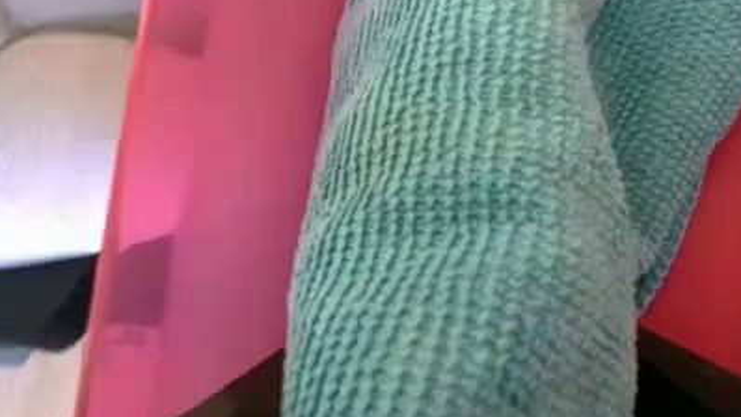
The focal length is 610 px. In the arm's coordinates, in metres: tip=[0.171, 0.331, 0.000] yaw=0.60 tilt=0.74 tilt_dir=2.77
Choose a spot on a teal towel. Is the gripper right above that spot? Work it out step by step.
Teal towel: at (486, 181)
Spot straight below the gripper: (489, 340)
Offset right in the picture: about 0.018 m
Offset up in the picture: about 0.013 m
Picture right, in the arm's axes = (cos(yaw), sin(yaw)) = (cos(0.60), sin(0.60)) = (0.825, 0.565)
Picture up, in the arm's axes = (-sin(yaw), cos(yaw)) = (-0.565, 0.825)
Move = offset right * picture right + offset up * picture up = 0.018 * (0.825, 0.565) + 0.013 * (-0.565, 0.825) = (0.008, 0.021) m
New position = tip + move = (0.171, 0.331) + (0.008, 0.021) = (0.179, 0.352) m
Distance to move = sqrt(0.008^2 + 0.021^2) = 0.022 m
Lined up (within 0.02 m)? 0.022 >= 0.02, so no
